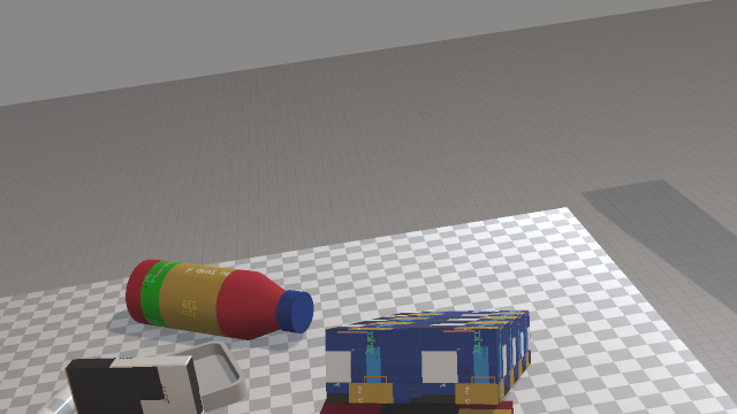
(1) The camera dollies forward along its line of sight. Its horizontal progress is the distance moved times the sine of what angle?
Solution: 69°
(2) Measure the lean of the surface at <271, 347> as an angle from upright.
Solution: 90°
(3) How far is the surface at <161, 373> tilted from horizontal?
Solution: 90°
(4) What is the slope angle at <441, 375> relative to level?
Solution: 64°
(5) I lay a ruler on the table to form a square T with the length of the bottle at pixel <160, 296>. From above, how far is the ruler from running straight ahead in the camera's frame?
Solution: 27°
